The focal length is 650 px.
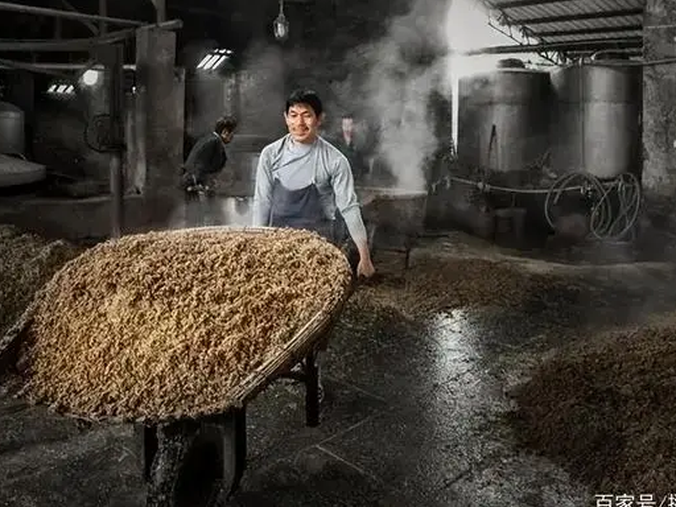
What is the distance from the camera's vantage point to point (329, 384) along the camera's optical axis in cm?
501

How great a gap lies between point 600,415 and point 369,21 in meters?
11.2

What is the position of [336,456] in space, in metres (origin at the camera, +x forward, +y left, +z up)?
(3.97, 0.01, -1.24)

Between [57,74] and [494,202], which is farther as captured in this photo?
[494,202]

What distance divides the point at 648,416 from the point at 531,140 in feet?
37.7

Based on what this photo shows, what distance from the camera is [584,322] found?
6.49 metres

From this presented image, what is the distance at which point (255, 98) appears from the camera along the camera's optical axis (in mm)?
15472

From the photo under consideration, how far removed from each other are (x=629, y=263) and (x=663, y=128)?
9.14ft

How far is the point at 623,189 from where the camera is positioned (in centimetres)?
1250

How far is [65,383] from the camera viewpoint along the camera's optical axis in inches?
107

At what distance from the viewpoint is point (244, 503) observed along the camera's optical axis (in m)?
3.49

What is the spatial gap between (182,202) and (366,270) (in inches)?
249

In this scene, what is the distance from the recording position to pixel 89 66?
8.91m

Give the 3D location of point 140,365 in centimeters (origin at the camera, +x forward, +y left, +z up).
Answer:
(271, 82, -47)

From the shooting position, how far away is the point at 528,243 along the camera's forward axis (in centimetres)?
1298

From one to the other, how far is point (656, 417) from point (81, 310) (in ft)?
11.1

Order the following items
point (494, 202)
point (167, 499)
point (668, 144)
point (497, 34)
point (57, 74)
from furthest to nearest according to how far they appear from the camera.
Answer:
point (497, 34) > point (494, 202) > point (668, 144) > point (57, 74) > point (167, 499)

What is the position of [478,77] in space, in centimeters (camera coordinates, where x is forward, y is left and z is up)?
(1464, -320, 401)

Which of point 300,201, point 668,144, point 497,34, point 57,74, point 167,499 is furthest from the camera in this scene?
point 497,34

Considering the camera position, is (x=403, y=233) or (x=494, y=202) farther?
(x=494, y=202)

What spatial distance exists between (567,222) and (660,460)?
1010 cm

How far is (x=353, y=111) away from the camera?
13.8 meters

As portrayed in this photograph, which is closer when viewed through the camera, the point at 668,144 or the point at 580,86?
the point at 668,144
